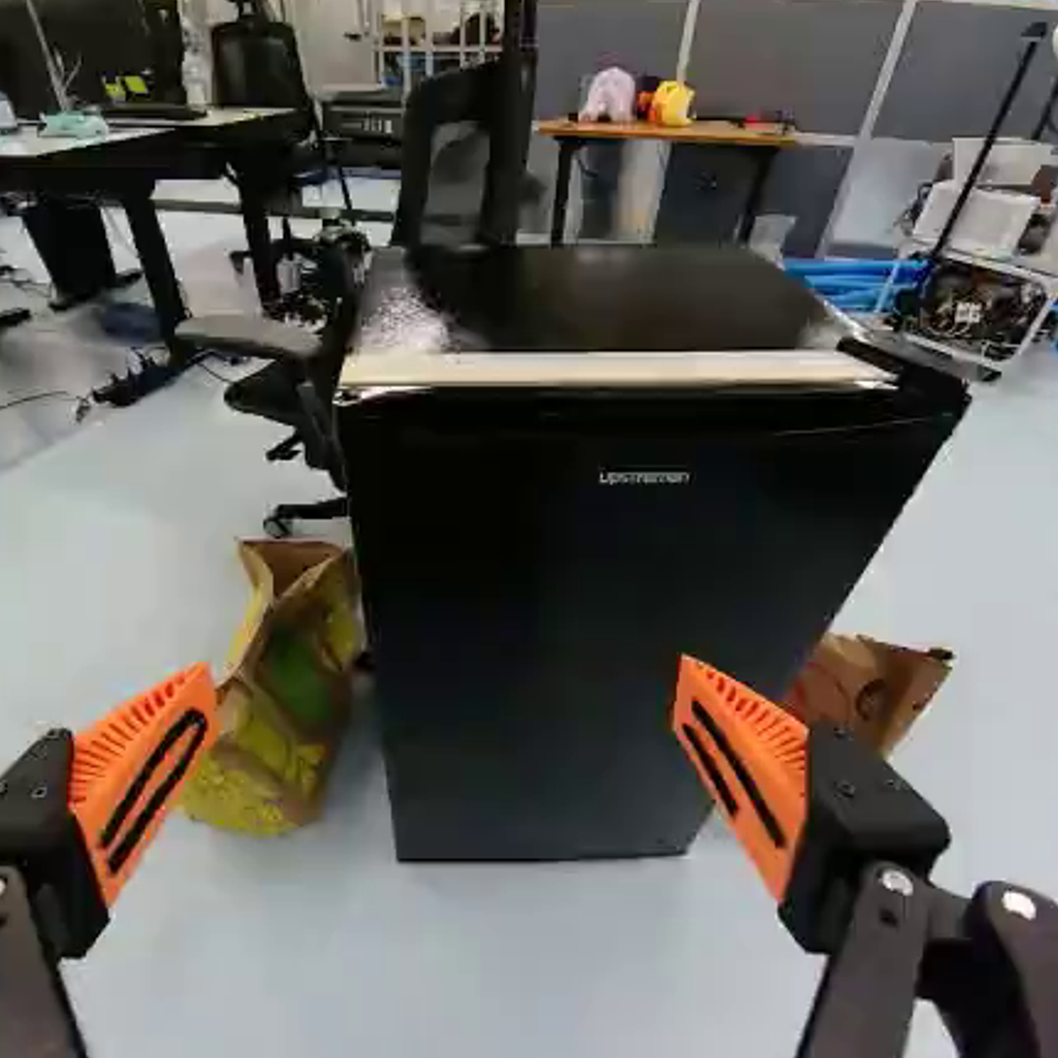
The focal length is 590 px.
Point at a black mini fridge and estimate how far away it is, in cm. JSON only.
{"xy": [626, 461], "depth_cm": 43.5}
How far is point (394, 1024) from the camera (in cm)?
75.8
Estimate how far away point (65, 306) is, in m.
2.821
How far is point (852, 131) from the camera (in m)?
2.531
